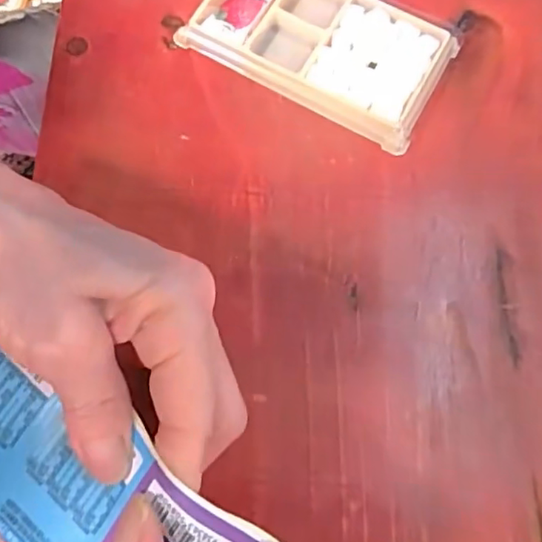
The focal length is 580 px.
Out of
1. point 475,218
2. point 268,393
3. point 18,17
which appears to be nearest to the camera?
point 268,393

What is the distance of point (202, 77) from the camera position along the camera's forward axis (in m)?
0.31

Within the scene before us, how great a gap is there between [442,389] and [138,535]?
0.15 metres

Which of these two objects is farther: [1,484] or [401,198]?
[401,198]

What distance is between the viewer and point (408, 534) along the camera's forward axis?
0.862 ft

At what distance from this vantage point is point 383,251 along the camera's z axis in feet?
0.95

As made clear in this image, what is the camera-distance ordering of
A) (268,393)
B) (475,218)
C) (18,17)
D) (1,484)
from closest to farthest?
(1,484) < (268,393) < (475,218) < (18,17)

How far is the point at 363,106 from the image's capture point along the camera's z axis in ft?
0.98

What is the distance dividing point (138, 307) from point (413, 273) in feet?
0.53

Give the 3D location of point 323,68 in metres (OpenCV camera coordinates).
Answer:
(0.027, -0.108, 0.301)

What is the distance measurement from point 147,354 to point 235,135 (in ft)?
0.53

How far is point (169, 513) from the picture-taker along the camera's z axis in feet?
0.60

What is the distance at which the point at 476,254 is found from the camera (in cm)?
29.4

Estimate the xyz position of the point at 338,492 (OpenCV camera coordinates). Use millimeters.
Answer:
(26, 90, 263)

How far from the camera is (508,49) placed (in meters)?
0.33

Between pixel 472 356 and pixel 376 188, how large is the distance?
8.9 centimetres

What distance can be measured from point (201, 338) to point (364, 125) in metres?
0.18

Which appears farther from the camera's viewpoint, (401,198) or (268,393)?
(401,198)

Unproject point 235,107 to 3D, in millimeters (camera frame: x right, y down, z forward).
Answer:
(-20, -89, 305)

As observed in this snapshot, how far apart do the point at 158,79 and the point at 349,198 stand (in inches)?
4.81

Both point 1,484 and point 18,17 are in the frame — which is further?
point 18,17

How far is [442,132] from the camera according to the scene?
31.2 centimetres

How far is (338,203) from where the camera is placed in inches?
11.64
